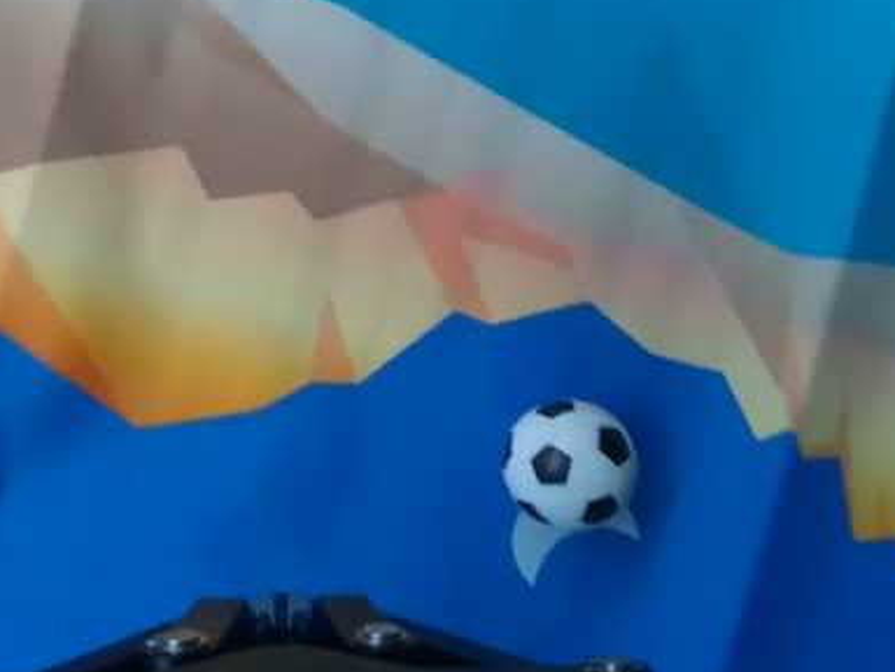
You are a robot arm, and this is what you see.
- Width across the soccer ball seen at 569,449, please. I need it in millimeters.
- 34 millimeters.
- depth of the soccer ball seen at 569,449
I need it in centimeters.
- 27.4 centimeters.
